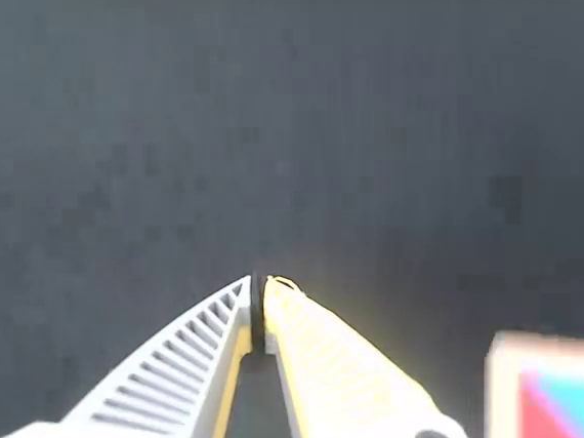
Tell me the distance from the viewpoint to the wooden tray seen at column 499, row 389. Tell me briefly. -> Roughly 19.4 centimetres.
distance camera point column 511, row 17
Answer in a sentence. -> Its depth is about 22.5 centimetres.
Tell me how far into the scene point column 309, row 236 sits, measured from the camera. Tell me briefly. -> Somewhere near 20.9 centimetres.
